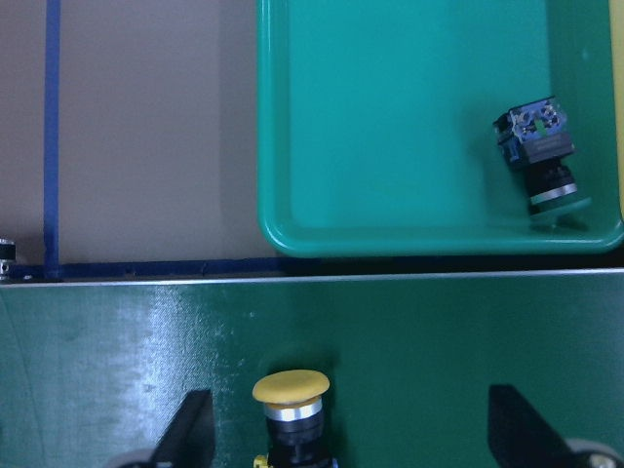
(1) Measure the sideways offset of the green tray seen at (382,95) from the jaws.
Options: left 3.6 cm | right 3.6 cm
Solution: right 3.6 cm
(2) Measure the sideways offset of the yellow button seen at (289,387) from the jaws.
Options: right 2.5 cm | left 2.5 cm
Solution: left 2.5 cm
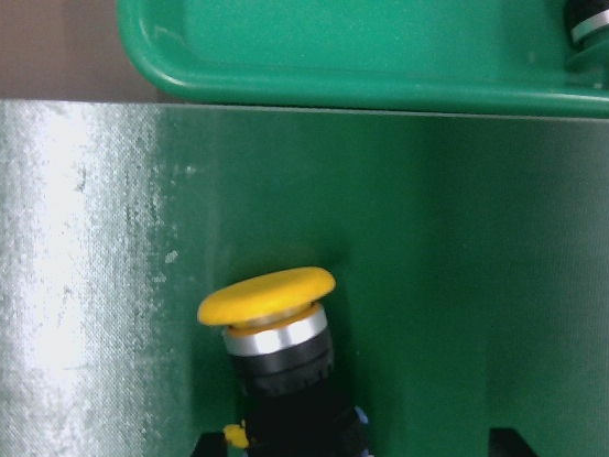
(3) Measure the sideways offset of the yellow button seen at (279,292) from the jaws.
Options: right 2.2 cm | left 2.2 cm
Solution: left 2.2 cm
(4) Measure the sideways offset of the green tray seen at (485,57) from the jaws.
Options: right 6.3 cm | left 6.3 cm
Solution: right 6.3 cm
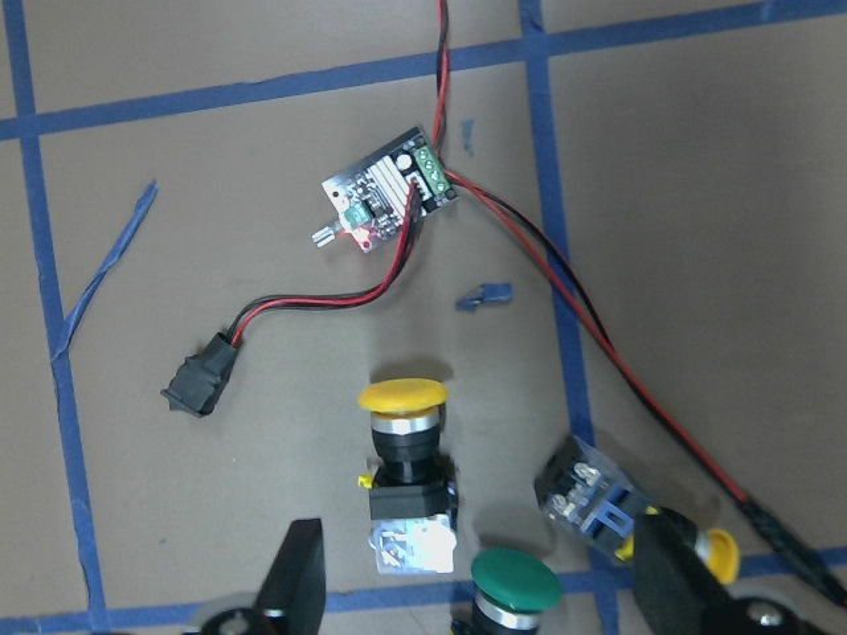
(5) Measure the sideways offset of the yellow button seen at (395,396) from the jaws.
Options: right 2.6 cm | left 2.6 cm
Solution: left 2.6 cm
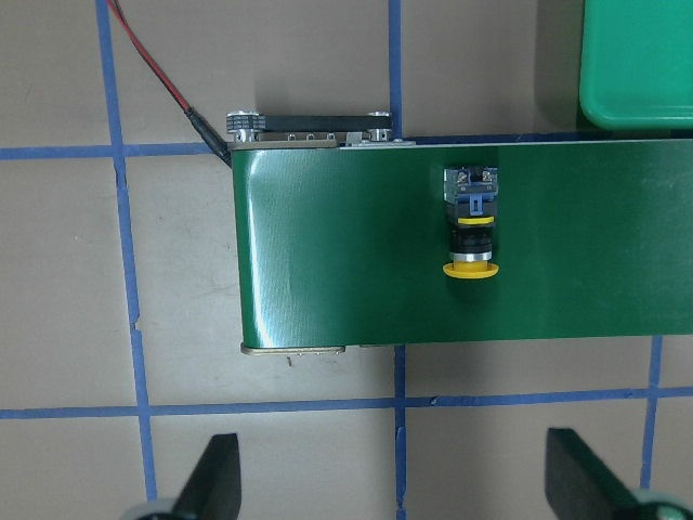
(6) Measure the sideways offset of the green tray seen at (636,80) from the jaws.
Options: left 22.6 cm | right 22.6 cm
Solution: right 22.6 cm
